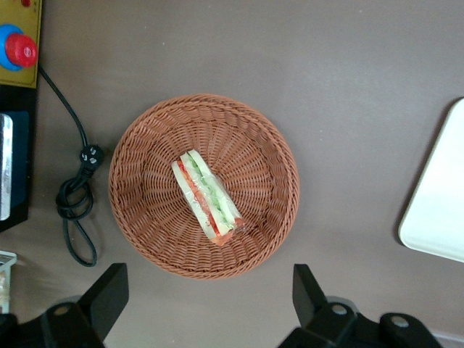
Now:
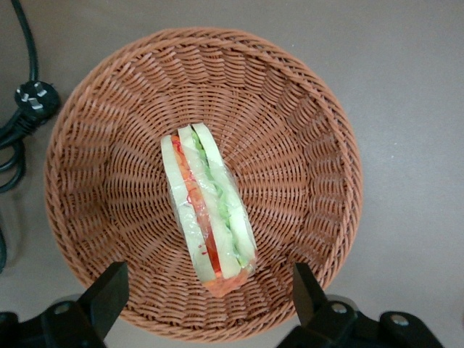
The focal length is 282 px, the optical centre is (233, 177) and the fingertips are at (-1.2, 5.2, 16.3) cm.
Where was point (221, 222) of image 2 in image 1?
[214, 207]
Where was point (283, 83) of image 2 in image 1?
[236, 116]
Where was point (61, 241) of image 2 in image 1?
[129, 236]
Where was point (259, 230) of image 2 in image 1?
[244, 205]
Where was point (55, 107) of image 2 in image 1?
[103, 158]
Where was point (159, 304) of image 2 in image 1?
[194, 261]
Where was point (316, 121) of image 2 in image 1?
[261, 133]
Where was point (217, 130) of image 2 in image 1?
[204, 147]
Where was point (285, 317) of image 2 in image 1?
[269, 253]
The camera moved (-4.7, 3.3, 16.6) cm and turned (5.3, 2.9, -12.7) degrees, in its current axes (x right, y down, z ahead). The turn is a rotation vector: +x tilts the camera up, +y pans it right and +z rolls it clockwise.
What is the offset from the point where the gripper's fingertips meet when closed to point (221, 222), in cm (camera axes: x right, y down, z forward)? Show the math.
Match in image 1: (214, 207)
Lens distortion: small
With the camera's turn undone = (214, 207) rotated by (-5.3, -2.9, 12.7) degrees = (190, 227)
Shift in x = 190 - 221 = -31 px
Pixels from centre = 190 - 233 = -43 px
Depth = (focal length * move right - pixels from centre * move ahead) / shift = (282 * (-4.7) - (-43) * 16.6) / (-31) = (-1325.4 - (-713.8)) / (-31) = -611.6 / (-31) = 19.7 cm
Right of the camera = (x - centre x) * depth / focal length = (221 - 233) * 19.7 / 282 = -0.8 cm
Down from the camera = (y - centre y) * depth / focal length = (222 - 177) * 19.7 / 282 = 3.1 cm
From the fingertips = (right, down, depth) - fingertips = (-0.8, 3.1, 19.7) - (-1.2, 5.2, 16.3) = (0.4, -2.1, 3.4) cm
Is that point where the fingertips would close? no
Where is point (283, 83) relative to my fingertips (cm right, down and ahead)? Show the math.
Match in image 1: (236, 116)
Lens distortion: small
With the camera's turn undone = (236, 116) rotated by (-5.3, -2.9, 12.7) degrees = (232, 143)
Shift in y = 143 - 83 = 60 px
Pixels from centre = 143 - 177 = -34 px
Depth = (focal length * move down - pixels from centre * move ahead) / shift = (282 * 3.3 - (-34) * 16.6) / 60 = (930.6 - (-564.4)) / 60 = 1495 / 60 = 24.9 cm
Right of the camera = (x - centre x) * depth / focal length = (283 - 233) * 24.9 / 282 = 4.4 cm
Down from the camera = (y - centre y) * depth / focal length = (83 - 177) * 24.9 / 282 = -8.3 cm
From the fingertips = (right, down, depth) - fingertips = (4.4, -8.3, 24.9) - (-1.2, 5.2, 16.3) = (5.6, -13.5, 8.6) cm
Is that point where the fingertips would close? no
